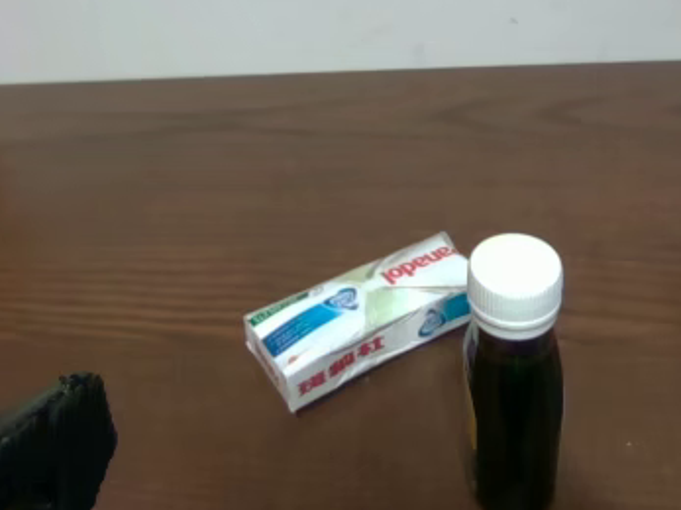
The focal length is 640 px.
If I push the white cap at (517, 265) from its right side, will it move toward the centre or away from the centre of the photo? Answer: Toward the centre
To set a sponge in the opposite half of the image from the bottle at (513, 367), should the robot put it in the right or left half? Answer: Left
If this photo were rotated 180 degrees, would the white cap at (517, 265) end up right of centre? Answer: No
